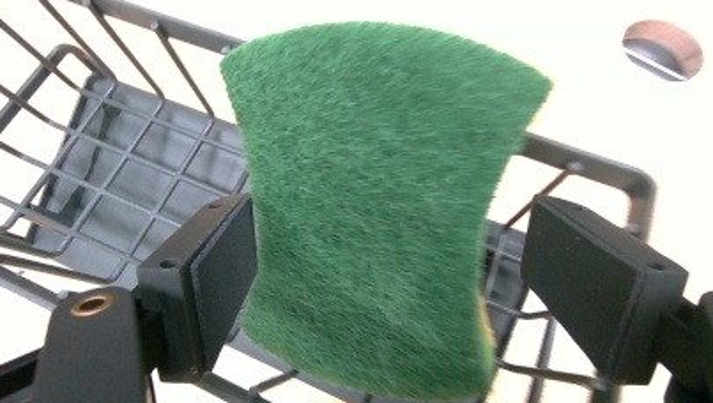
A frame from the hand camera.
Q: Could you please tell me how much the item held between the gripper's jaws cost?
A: Can't tell from the photo
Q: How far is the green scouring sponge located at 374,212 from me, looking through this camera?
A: The green scouring sponge located at 374,212 sits about 3.7 inches away.
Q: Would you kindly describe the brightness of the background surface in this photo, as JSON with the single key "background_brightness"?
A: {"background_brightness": "very bright"}
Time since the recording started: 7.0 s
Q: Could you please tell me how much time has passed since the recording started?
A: 7.0 s have passed since the recording started.
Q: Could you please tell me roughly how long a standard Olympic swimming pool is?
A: 50 metres
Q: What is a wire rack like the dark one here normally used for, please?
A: Holding or draining items
